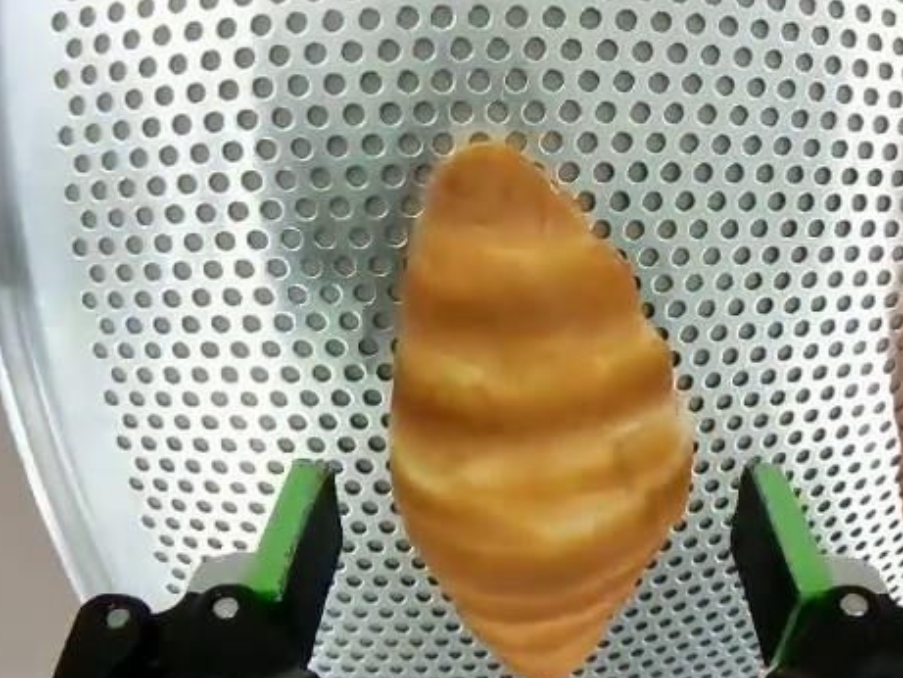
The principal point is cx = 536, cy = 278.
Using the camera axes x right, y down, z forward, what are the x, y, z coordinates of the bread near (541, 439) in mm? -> (1, 31, 134)
